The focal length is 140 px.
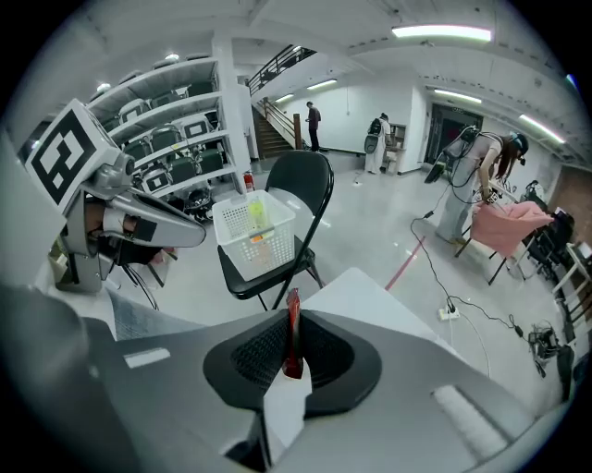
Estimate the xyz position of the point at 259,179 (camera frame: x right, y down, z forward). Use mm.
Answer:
(-630, -1046, 2218)

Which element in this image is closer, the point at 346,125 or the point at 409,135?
the point at 409,135

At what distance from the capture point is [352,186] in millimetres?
2294

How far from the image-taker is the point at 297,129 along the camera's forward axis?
356.2 centimetres

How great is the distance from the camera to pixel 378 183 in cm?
241.6

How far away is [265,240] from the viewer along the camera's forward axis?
42.9 centimetres

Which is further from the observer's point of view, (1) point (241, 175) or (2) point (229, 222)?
(1) point (241, 175)

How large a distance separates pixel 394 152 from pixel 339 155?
72.06 inches

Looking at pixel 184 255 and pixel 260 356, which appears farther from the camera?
pixel 184 255

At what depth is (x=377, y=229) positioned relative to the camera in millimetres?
1348

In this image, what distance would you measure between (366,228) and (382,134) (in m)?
2.453

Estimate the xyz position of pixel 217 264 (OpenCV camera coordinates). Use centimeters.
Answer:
(-70.2, 21.0, 114.3)

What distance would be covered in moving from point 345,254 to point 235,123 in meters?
2.025

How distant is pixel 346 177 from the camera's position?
105.31 inches

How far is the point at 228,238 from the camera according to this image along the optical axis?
0.633 meters

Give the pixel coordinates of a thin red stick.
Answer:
(291, 322)

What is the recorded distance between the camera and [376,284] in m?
0.431

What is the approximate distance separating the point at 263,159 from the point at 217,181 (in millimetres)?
2051
